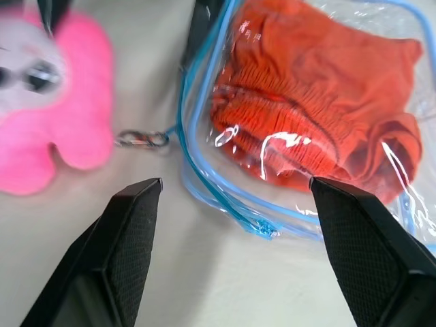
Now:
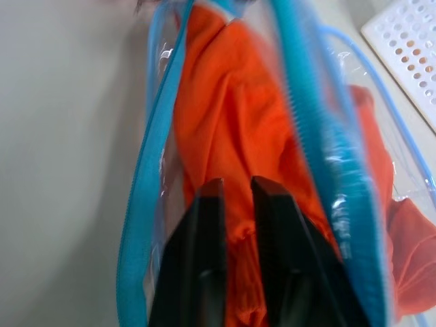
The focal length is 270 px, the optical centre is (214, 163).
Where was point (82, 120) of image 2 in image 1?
[160, 92]
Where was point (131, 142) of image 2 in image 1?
[187, 103]
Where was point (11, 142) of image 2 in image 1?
[125, 103]
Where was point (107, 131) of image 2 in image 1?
[174, 98]
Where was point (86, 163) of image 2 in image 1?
[161, 115]
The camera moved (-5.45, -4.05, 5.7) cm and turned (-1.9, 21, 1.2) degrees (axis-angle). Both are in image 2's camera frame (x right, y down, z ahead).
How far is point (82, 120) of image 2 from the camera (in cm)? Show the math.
In image 1: (160, 92)
Lens distortion: small
Without the rotation = (160, 92) rotated by (1.9, -21, -1.2) degrees = (40, 72)
Parallax in y = 72 − 120 = -48 px
Pixels from centre = 72 − 163 = -91 px
Depth = (focal length × move down − pixels from centre × move ahead) / parallax = (270 × (-4.05) − (-91) × 5.7) / (-48) = (-1093.5 − (-518.7)) / (-48) = -574.8 / (-48) = 12.0 cm
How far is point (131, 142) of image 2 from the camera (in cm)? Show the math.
In image 1: (187, 103)
Lens distortion: small
Without the rotation = (187, 103) rotated by (1.9, -21, -1.2) degrees = (76, 88)
Parallax in x = 76 − 131 = -55 px
Pixels from centre = 76 − 214 = -138 px
Depth = (focal length × move right − pixels from centre × move ahead) / parallax = (270 × (-5.45) − (-138) × 5.7) / (-55) = (-1471.5 − (-786.6)) / (-55) = -684.9 / (-55) = 12.5 cm
